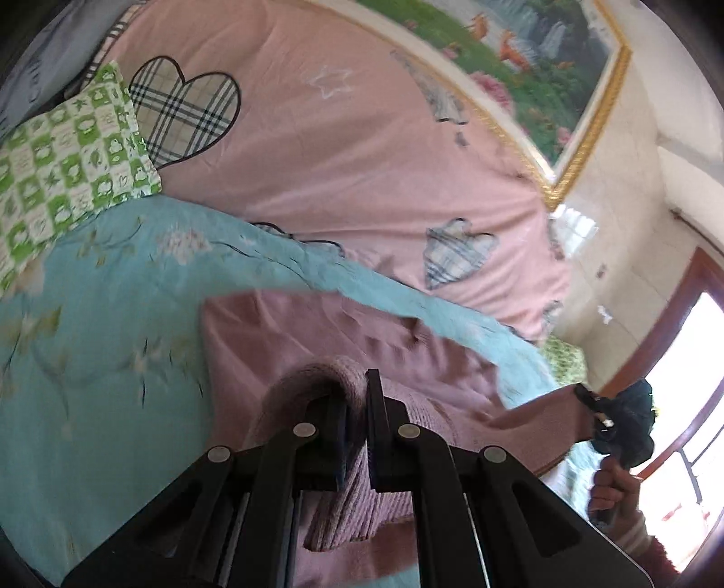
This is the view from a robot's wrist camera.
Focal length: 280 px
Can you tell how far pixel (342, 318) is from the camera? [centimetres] about 36.4 centimeters
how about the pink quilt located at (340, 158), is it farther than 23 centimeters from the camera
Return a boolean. true
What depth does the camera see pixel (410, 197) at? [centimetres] about 44.5 centimeters
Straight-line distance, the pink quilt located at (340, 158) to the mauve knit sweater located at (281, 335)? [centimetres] about 26.6 centimeters
